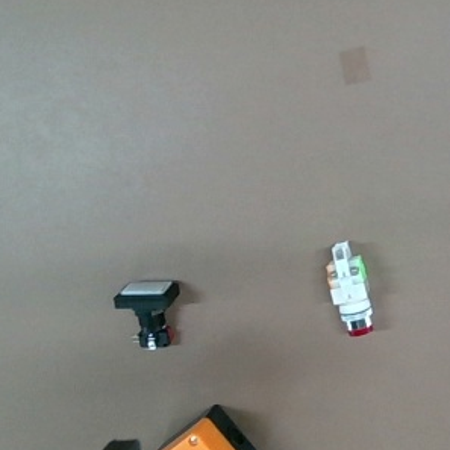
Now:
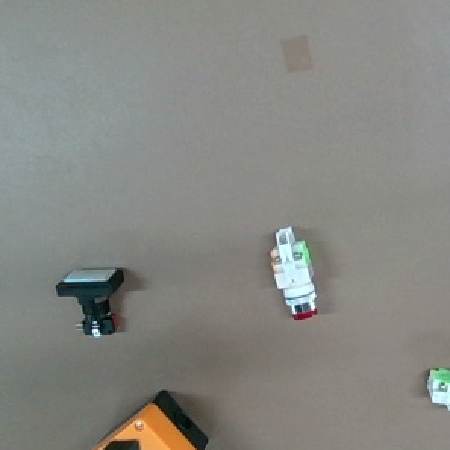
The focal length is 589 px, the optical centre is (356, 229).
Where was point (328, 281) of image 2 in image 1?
[384, 296]
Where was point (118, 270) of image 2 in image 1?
[174, 283]
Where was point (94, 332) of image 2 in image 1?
[150, 345]
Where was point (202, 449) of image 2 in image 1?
out of view
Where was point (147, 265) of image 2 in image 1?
[203, 278]
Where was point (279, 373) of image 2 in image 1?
[333, 390]
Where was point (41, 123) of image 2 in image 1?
[102, 136]
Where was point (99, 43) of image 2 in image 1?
[159, 57]
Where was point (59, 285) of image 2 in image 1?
[117, 297]
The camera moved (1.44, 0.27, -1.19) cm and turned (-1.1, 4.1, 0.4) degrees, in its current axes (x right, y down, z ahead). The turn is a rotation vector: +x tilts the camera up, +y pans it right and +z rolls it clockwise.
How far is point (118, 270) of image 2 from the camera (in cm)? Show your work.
In image 1: (174, 283)
Lens distortion: small
Without the rotation = (174, 283) rotated by (1.1, -4.1, -0.4) degrees = (127, 274)
Disparity in x = 127 − 118 = 9 px, too small to triangulate
Depth by eye ≈ 54.7 cm
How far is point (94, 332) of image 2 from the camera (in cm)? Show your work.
In image 1: (150, 345)
Lens distortion: small
Without the rotation = (150, 345) rotated by (1.1, -4.1, -0.4) degrees = (103, 338)
Disparity in x = 103 − 94 = 9 px, too small to triangulate
Depth by eye ≈ 54.6 cm
